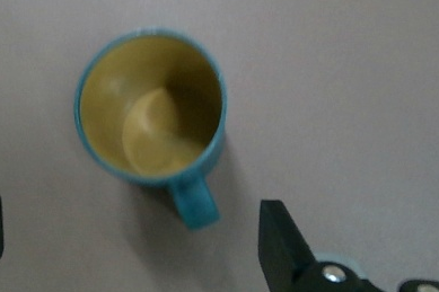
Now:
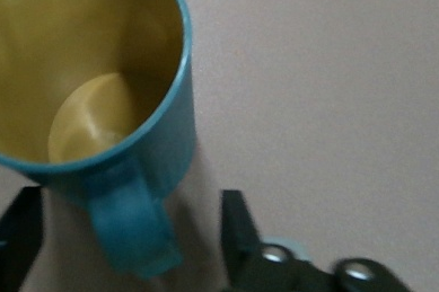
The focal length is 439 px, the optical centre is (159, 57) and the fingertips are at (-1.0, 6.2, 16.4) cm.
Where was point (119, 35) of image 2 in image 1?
[165, 70]
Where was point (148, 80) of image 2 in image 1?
[187, 92]
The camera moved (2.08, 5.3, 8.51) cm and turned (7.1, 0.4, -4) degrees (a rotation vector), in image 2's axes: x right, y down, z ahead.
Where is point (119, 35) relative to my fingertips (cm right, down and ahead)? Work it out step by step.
Match in image 1: (165, 70)
Lens distortion: small
Without the rotation = (165, 70) rotated by (-7.1, -0.4, 4) degrees = (159, 125)
Disparity in y = 125 - 35 = 90 px
Pixels from centre = 125 - 57 = 68 px
Depth = (focal length · move down - pixels from centre · move ahead) / disparity = (439 · 5.3 - 68 · 8.51) / 90 = (2326.7 - 578.68) / 90 = 1748.02 / 90 = 19.4 cm
Right of the camera = (x - centre x) · depth / focal length = (119 - 159) · 19.4 / 439 = -1.8 cm
Down from the camera = (y - centre y) · depth / focal length = (35 - 57) · 19.4 / 439 = -1.0 cm
From the fingertips = (right, down, depth) - fingertips = (-1.8, -1.0, 19.4) - (-1.0, 6.2, 16.4) = (-0.8, -7.2, 3.0) cm
Between the fingers? no
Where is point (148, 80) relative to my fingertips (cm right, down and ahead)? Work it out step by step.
Match in image 1: (187, 92)
Lens distortion: small
Without the rotation = (187, 92) rotated by (-7.1, -0.4, 4) degrees = (180, 149)
Disparity in y = 149 - 80 = 69 px
Pixels from centre = 149 - 57 = 92 px
Depth = (focal length · move down - pixels from centre · move ahead) / disparity = (439 · 5.3 - 92 · 8.51) / 69 = (2326.7 - 782.92) / 69 = 1543.78 / 69 = 22.4 cm
Right of the camera = (x - centre x) · depth / focal length = (148 - 159) · 22.4 / 439 = -0.6 cm
Down from the camera = (y - centre y) · depth / focal length = (80 - 57) · 22.4 / 439 = 1.2 cm
From the fingertips = (right, down, depth) - fingertips = (-0.6, 1.2, 22.4) - (-1.0, 6.2, 16.4) = (0.4, -5.0, 6.0) cm
Between the fingers? no
